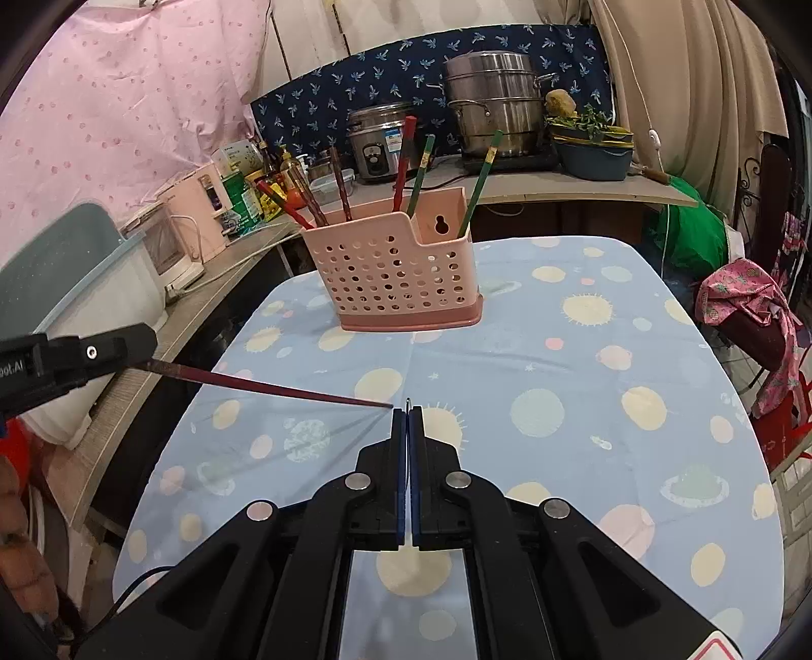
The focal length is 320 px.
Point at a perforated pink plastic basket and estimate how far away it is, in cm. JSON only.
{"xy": [393, 271], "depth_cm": 33.3}
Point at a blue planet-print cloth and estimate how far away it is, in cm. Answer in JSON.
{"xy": [584, 390], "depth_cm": 25.0}
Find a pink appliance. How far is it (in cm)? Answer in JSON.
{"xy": [196, 200], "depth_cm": 61.7}
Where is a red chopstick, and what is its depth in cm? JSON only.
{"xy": [263, 186], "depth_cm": 27.6}
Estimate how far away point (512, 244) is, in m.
0.487
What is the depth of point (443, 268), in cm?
32.1
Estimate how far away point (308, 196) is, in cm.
35.3
